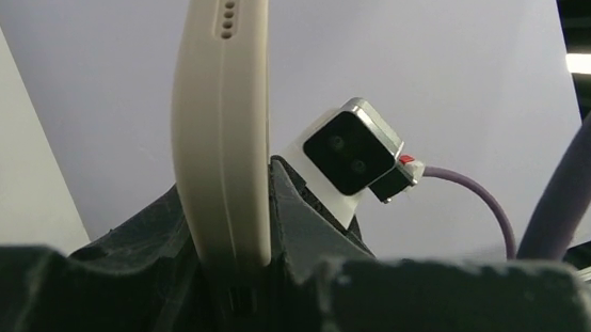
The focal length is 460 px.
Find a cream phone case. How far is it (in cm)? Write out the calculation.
Pixel: (221, 151)
Endpoints: (174, 84), (267, 84)
Apparent span = 267 - 174 = 93 px
Actual span ≈ 1.3 cm
Distance from the camera = focal length · actual span / apparent span = 460 · 1.3 / 93 = 6.4 cm
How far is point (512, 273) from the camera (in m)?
0.03
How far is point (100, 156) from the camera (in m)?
0.76
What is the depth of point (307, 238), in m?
0.08
